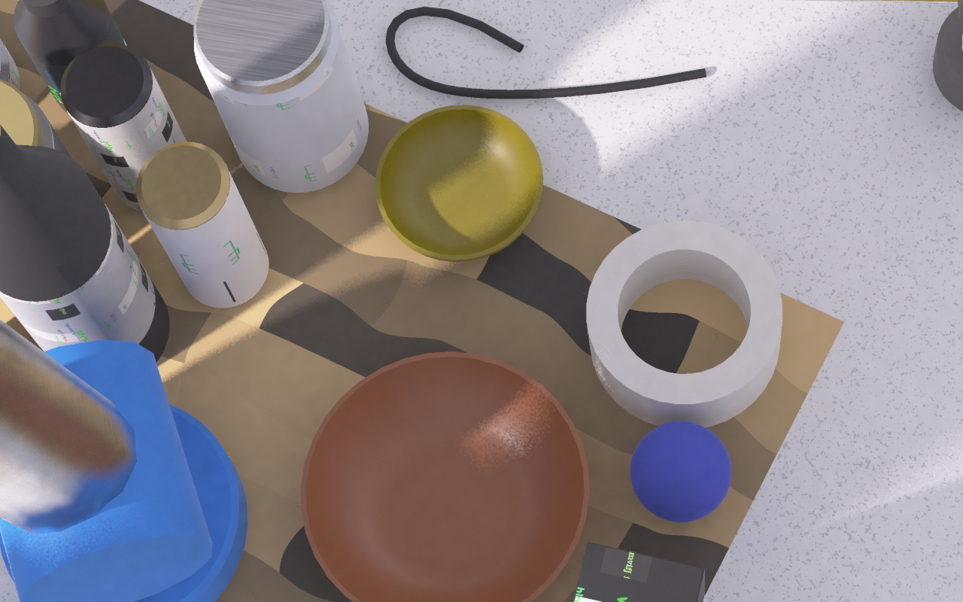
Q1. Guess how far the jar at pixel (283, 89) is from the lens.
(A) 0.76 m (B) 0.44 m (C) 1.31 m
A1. (C) 1.31 m

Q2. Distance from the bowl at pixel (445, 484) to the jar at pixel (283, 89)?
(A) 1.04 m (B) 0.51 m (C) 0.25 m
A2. (C) 0.25 m

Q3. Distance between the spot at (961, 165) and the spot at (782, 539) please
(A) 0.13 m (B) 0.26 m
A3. (B) 0.26 m

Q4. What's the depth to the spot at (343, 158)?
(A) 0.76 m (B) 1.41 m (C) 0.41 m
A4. (B) 1.41 m

